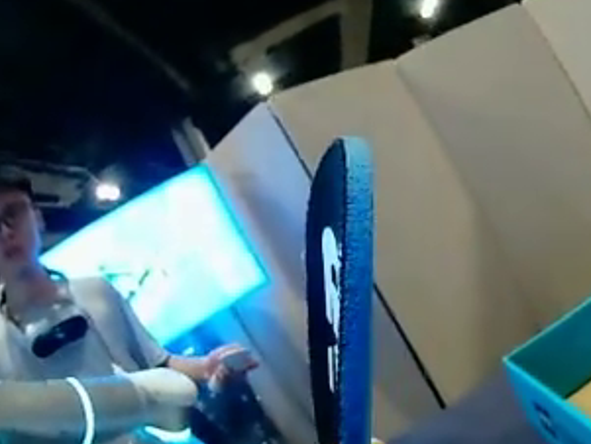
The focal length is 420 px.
Q: Quick one: depth of the spot at (515, 73)? Answer in a sentence.
A: The spot at (515, 73) sits about 6.0 feet away.
Q: Tell me if the spot at (289, 266) is nearer to the camera than 3 feet.
A: no
Q: Work out how far the spot at (14, 346) is from the camera's viewpoint. Tell me briefly.
A: Looks like 2.4 feet.
Q: Estimate depth: the spot at (171, 305). Tell me briefly.
A: Roughly 5.7 feet from the viewpoint.
